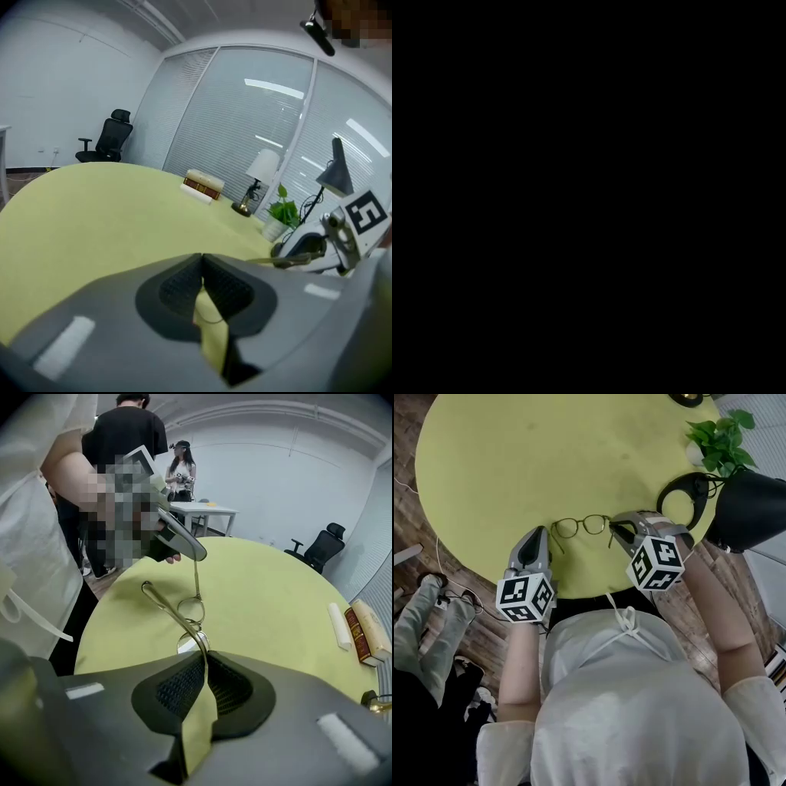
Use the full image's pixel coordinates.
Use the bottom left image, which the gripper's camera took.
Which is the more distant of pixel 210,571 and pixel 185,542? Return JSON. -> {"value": "pixel 210,571"}
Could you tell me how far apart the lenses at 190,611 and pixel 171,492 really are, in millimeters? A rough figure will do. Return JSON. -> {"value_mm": 214}
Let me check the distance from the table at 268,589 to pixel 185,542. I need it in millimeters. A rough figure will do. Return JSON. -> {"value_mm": 267}
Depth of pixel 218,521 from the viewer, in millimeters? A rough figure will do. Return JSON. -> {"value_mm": 2678}
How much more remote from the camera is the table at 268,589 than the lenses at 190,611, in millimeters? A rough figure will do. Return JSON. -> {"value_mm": 68}
